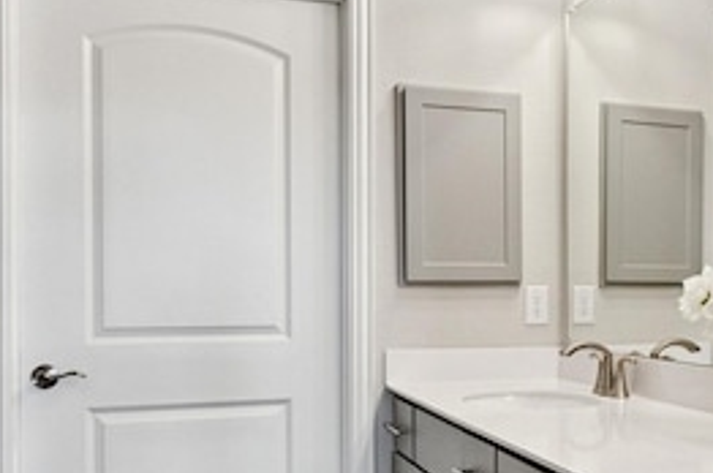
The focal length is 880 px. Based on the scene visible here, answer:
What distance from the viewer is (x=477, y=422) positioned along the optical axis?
176 cm

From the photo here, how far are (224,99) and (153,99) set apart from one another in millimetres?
180

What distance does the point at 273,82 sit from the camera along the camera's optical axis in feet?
8.56

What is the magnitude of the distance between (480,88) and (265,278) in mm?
835

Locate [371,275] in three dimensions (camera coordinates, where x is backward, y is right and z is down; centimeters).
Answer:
(-252, 5, 11)

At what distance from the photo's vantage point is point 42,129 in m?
2.48

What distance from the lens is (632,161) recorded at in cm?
227

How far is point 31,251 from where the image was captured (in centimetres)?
246

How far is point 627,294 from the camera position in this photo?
228 centimetres

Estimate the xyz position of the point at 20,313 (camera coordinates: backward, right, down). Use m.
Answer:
(-2.43, -0.83, 0.21)

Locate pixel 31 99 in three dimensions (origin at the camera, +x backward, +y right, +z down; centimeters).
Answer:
(-248, -80, -34)

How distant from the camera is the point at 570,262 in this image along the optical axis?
2.57m

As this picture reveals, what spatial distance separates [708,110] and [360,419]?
1265 millimetres

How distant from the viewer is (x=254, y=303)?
2.54 meters

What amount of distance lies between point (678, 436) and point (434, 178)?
118 centimetres

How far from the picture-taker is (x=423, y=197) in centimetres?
254

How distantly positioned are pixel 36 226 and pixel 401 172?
0.95 metres

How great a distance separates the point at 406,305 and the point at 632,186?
2.41ft
